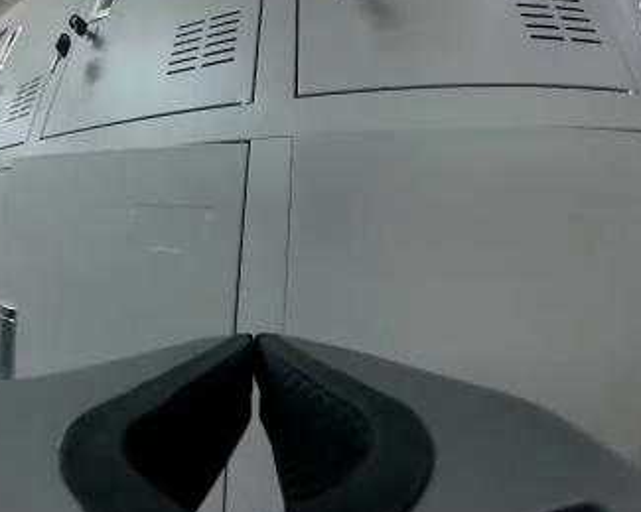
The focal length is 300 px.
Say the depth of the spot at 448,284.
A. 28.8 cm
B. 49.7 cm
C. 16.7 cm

C.

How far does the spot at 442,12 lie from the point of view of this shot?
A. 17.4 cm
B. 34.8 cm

A.

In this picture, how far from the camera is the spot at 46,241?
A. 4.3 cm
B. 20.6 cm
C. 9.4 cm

B.

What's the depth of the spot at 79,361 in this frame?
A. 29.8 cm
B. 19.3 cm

B.

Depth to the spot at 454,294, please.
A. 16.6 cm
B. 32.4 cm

A.

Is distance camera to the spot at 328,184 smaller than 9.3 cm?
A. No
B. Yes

A.

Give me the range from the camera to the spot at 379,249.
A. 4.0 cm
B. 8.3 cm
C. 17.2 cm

C.

